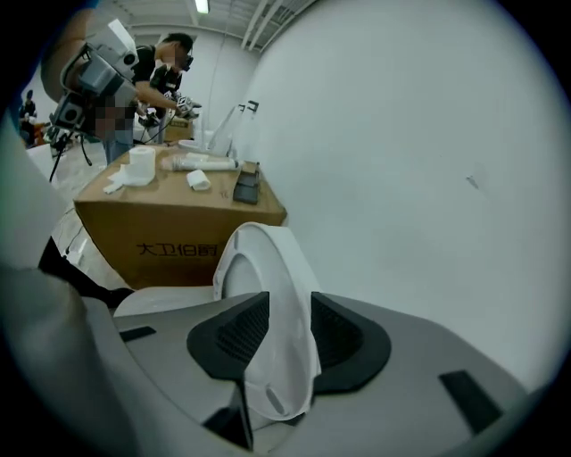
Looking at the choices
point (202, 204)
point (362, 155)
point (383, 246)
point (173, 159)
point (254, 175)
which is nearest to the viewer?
point (383, 246)

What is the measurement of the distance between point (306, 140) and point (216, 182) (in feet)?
1.384

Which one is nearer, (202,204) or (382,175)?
(382,175)

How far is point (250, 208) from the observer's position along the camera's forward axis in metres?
0.491

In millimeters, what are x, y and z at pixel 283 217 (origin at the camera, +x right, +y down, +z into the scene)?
(-19, -39, 569)

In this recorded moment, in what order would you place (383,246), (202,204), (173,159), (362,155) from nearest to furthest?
(383,246) → (362,155) → (202,204) → (173,159)

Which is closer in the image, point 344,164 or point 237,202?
point 344,164

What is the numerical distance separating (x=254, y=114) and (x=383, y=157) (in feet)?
5.265

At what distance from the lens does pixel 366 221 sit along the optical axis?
28.7 cm

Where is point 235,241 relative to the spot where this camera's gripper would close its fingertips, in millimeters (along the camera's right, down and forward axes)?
(-100, -23, 154)

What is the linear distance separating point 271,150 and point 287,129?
17.4cm

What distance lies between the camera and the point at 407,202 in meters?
0.212

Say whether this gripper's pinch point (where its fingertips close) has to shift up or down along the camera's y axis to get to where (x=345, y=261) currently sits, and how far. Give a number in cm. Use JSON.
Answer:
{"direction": "down", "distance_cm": 3.9}

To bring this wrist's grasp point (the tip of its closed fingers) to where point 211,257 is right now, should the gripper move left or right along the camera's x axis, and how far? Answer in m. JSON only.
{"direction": "left", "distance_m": 0.347}

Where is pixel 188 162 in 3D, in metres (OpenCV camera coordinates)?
(-0.464, -0.298, 0.512)

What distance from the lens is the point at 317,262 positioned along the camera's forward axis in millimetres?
410

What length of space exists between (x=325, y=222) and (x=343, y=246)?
0.306 ft

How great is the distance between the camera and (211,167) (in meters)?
0.593

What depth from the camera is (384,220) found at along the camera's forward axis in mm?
252

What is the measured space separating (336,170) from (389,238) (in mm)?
237

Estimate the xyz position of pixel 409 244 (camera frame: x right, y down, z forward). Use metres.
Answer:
(0.233, 0.034, 0.206)

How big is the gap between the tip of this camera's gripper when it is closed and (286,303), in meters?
0.049

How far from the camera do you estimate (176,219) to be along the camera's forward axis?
376 mm

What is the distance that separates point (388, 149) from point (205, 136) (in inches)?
127.61

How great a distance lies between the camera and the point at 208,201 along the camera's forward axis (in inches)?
16.80

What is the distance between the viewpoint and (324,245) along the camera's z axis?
1.283 ft

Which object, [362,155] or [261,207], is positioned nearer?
[362,155]
